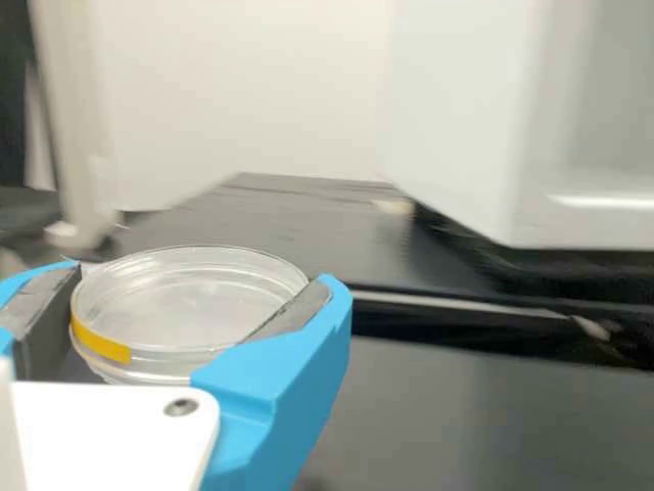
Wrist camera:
Query: Looking at this photo, would you say the surface at (603, 459) is nearer to the camera than the surface at (312, 170)?
Result: Yes
Query: Guess how far the surface at (273, 102) is from the lens. Roughly is fine.
Result: 96 cm
Query: What depth does the camera see the surface at (159, 165) at? Roughly is fine.
Result: 101 cm
Query: The surface at (472, 453) — depth? Roughly is fine.
Result: 18 cm
Query: distance from camera to the surface at (545, 351)? Roughly is fine.
Result: 36 cm
Query: I'm checking: the surface at (553, 108) further than 60 cm from the camera?
Result: No
Query: What's the as-the-crow-flies distance from the surface at (545, 351) to the surface at (553, 108)? Roughly is fine.
Result: 18 cm
